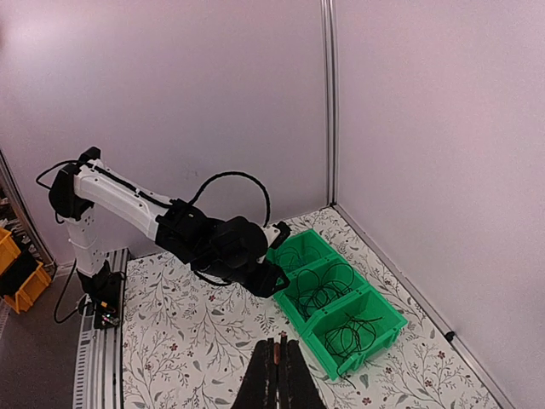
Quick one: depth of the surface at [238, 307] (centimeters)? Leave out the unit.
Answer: 67.2
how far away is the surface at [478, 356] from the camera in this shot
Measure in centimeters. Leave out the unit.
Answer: 46.5
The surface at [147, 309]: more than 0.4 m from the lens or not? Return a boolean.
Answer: True
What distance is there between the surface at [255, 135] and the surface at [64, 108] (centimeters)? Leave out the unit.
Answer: 55.9
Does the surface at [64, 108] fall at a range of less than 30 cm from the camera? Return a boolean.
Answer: False
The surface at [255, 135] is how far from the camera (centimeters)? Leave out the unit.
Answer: 83.9
